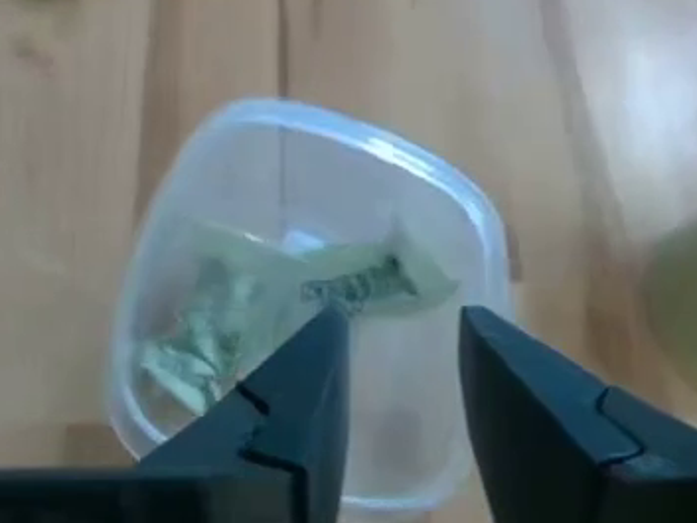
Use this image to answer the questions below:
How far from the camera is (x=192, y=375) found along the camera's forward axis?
169 mm

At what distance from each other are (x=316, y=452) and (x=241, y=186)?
11.8 cm

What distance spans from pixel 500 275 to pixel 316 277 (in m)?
0.053

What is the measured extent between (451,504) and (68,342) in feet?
0.391

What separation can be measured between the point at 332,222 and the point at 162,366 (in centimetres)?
6.4

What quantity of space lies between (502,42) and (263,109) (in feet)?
0.488

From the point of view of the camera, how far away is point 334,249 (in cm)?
18.7

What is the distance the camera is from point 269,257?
0.186 metres

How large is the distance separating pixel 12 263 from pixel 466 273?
120 millimetres

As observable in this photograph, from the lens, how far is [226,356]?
0.577ft

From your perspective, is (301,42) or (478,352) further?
(301,42)

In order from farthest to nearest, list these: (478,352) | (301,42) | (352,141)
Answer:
(301,42) → (352,141) → (478,352)

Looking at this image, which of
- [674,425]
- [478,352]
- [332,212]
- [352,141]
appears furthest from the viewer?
[332,212]

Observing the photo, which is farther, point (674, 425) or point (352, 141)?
point (352, 141)

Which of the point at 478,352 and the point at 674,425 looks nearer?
the point at 674,425

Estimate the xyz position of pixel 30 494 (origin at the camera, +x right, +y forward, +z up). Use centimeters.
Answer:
(-1.7, 3.6, -1.3)

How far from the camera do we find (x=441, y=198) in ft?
0.539

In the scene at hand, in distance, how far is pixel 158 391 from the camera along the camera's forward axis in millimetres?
171

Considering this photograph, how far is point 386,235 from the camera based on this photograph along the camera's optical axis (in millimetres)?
179

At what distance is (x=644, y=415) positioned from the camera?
0.071m

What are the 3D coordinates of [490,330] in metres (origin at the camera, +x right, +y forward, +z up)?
(0.022, 0.098, -0.010)

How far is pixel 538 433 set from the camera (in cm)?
7.7

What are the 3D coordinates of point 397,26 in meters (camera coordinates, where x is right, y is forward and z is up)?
(0.019, 0.244, 0.090)
